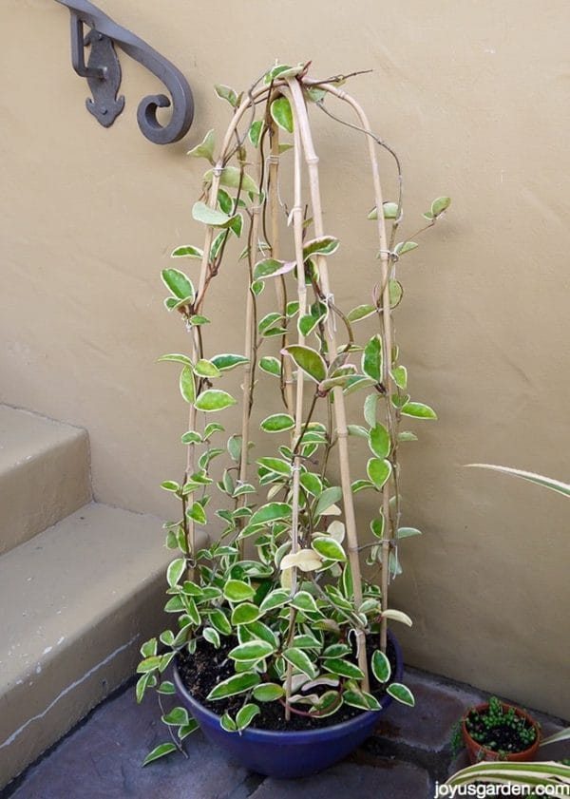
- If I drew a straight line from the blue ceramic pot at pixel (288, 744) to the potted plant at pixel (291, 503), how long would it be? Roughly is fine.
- Roughly 0.4 m
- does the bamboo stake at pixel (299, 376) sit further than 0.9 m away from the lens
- Yes
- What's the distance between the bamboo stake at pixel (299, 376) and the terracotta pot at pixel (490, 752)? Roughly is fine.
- Roughly 0.7 m
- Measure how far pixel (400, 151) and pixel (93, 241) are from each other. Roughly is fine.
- Roughly 0.7 m
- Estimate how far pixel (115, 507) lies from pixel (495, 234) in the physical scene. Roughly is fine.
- Roughly 1.0 m
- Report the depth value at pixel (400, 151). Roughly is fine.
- Roughly 1.9 m
